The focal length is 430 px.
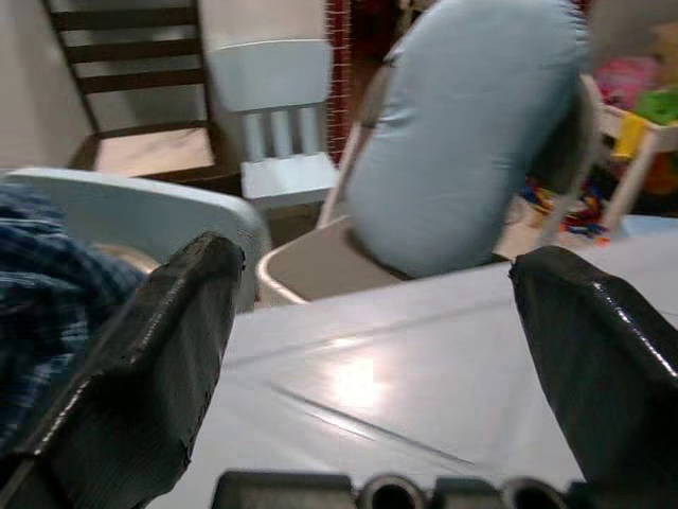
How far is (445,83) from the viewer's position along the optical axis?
68.9 centimetres

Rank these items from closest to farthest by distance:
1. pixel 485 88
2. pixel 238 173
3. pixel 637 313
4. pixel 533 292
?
pixel 637 313 < pixel 533 292 < pixel 485 88 < pixel 238 173

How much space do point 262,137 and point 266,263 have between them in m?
0.725

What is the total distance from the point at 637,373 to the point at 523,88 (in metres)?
0.646

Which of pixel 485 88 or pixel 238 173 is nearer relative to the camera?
pixel 485 88

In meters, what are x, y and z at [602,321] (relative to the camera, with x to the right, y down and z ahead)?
(0.043, 0.011, 0.070)

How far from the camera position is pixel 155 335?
0.202 ft

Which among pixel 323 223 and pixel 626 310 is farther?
pixel 323 223

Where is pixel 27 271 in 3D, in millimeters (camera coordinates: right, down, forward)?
(-216, 14, 296)

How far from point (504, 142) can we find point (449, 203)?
11.9 centimetres

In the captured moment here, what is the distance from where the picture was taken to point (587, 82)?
0.608 m

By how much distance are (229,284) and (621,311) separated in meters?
0.072

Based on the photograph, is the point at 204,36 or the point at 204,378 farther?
the point at 204,36

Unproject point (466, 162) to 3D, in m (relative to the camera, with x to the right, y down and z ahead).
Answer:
(0.196, -0.137, 0.667)

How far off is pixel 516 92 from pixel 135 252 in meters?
0.571

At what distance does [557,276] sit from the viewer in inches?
3.24

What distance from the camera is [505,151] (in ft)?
2.095

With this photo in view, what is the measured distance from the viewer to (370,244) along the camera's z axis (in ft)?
2.599

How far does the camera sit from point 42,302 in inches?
11.49

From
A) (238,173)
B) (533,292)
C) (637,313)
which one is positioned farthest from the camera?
(238,173)

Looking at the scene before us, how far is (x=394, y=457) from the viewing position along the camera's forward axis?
17.6 centimetres

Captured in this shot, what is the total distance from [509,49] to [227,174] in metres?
0.637

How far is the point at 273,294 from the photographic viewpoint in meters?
0.735
